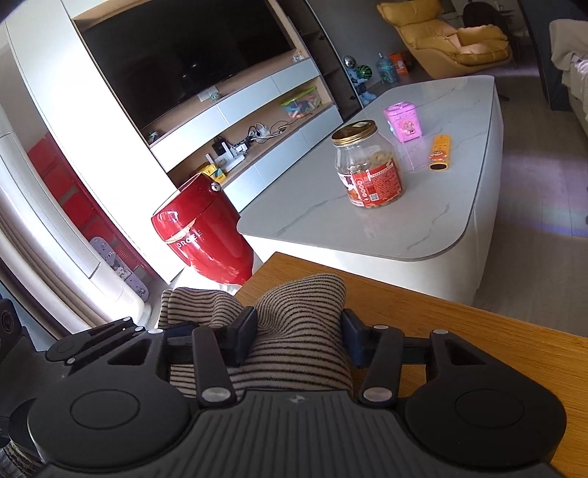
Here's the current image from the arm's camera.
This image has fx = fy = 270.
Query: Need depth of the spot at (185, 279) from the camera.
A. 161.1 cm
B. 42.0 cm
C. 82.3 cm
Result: A
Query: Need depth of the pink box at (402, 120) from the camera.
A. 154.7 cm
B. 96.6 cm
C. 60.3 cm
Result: C
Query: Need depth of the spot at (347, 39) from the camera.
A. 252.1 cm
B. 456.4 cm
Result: A
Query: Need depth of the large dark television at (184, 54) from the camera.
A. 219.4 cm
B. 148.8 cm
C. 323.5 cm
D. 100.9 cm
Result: B
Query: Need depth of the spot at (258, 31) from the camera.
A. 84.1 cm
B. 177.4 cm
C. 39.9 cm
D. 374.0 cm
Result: B
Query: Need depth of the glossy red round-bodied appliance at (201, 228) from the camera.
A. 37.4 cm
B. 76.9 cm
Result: B
